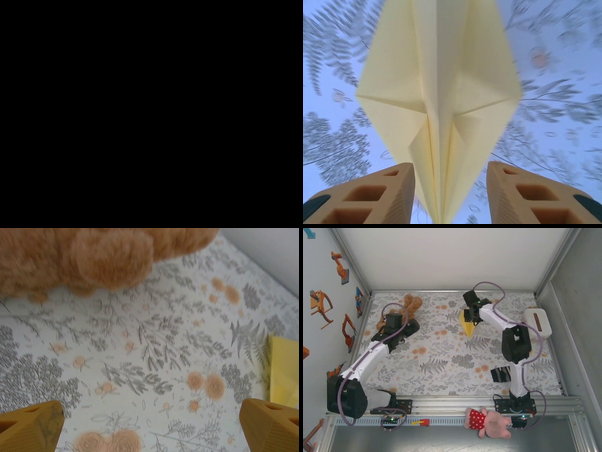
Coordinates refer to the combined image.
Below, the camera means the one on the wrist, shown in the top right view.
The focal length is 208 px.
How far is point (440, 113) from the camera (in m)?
0.153
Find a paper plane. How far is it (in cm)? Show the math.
Position in the image: (438, 77)
Edges: (363, 68), (510, 117)
Apparent size = sqrt((510 - 363)^2 + (117 - 68)^2) = 155 px
Real size: about 11.3 cm
Depth = focal length * real size / apparent size = 208 * 11.3 / 155 = 15.2 cm
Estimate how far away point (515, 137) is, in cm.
17.4
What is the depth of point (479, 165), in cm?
15.8
